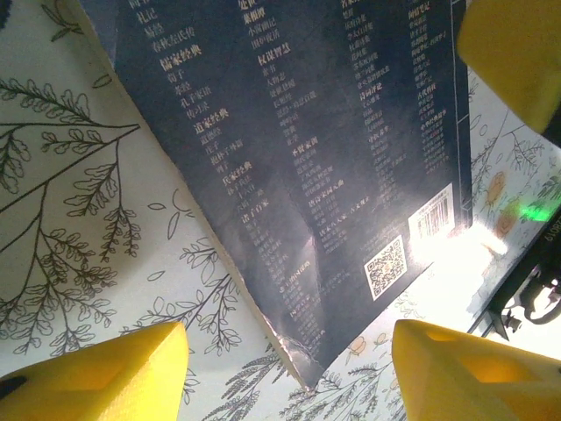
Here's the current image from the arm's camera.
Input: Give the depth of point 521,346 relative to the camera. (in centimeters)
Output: 34.4 centimeters
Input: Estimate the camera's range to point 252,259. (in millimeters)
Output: 111 millimeters
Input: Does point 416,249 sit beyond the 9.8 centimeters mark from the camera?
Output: Yes
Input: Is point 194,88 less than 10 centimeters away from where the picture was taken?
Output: Yes
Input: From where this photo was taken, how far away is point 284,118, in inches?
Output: 4.1 inches
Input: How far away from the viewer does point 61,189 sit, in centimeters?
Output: 8.9 centimeters
